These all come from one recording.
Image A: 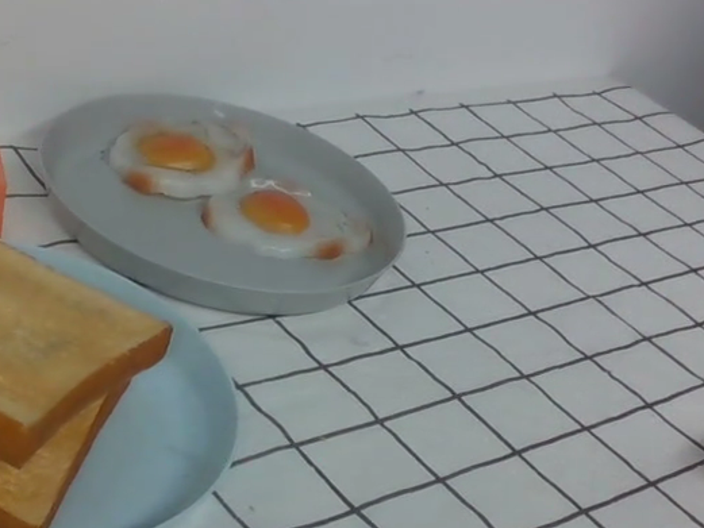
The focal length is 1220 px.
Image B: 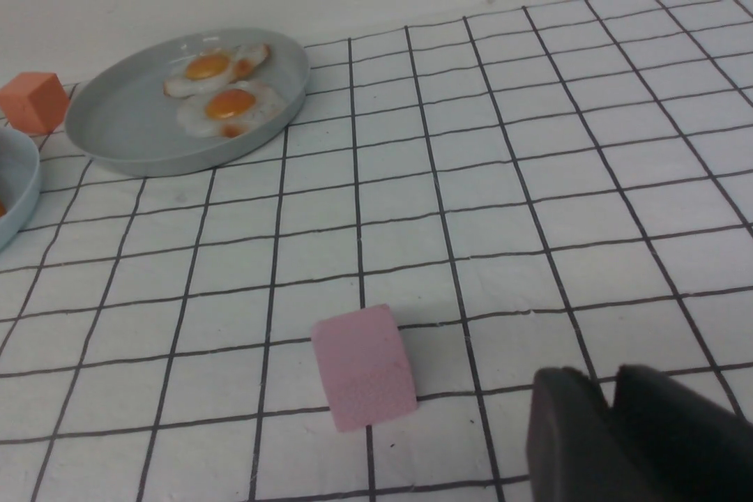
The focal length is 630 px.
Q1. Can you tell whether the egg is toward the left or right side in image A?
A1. left

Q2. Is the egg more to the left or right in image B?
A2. left

